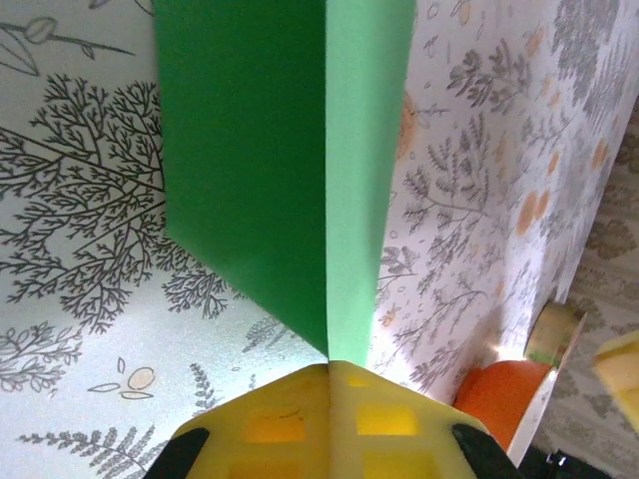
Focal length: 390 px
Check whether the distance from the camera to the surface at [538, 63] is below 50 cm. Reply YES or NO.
YES
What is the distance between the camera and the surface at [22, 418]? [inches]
4 in
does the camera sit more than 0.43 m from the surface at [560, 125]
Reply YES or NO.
NO
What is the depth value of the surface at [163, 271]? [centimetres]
10 cm
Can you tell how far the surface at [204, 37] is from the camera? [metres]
0.08 m
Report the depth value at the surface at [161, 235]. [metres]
0.10 m
